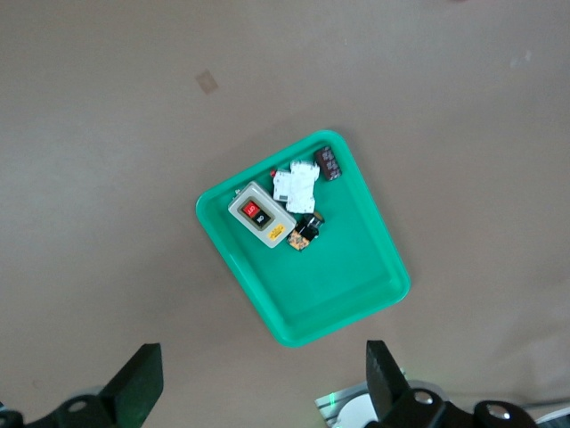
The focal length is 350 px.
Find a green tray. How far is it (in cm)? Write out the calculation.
Position in the image: (309, 293)
Edge pixels: (236, 277), (376, 207)
Span in the image = √((376 − 236)² + (277 − 207)²) = 157 px
Physical span ≈ 26.4 cm
Depth = focal length × physical span ÷ span in the image = 350 × 26.4 ÷ 157 = 58.9 cm
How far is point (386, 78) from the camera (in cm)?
52.4
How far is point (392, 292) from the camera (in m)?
0.62
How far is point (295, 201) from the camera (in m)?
0.55
